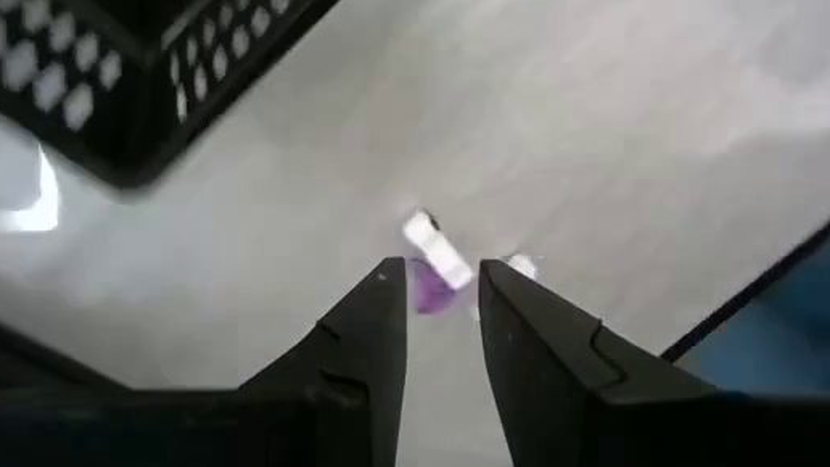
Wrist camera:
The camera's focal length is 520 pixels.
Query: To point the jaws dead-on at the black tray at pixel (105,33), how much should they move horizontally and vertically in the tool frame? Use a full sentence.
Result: To center the black tray at pixel (105,33) on the tool axis, the gripper moves 9.1 centimetres left and 4.7 centimetres up.
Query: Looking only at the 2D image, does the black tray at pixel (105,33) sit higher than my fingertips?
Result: Yes.
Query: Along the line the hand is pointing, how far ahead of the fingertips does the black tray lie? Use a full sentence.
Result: Counting only the direction the gripper points, the black tray is ahead of the jaw tips by 5.2 centimetres.
